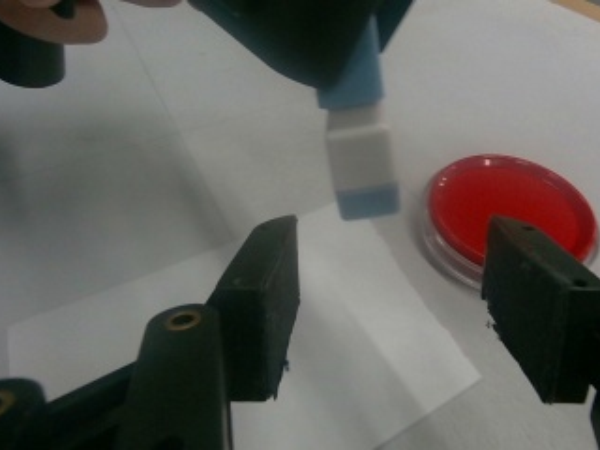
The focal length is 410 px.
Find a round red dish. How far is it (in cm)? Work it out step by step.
Pixel: (490, 184)
Edges: (430, 213), (587, 204)
Span in pixels = sqrt((587 - 430)^2 + (213 - 204)^2) = 157 px
Real span: about 7.5 cm
Depth = focal length * real span / span in pixels = 410 * 7.5 / 157 = 19.6 cm
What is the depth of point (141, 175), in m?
0.22
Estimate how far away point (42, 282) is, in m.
0.17
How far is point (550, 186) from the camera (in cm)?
20.0
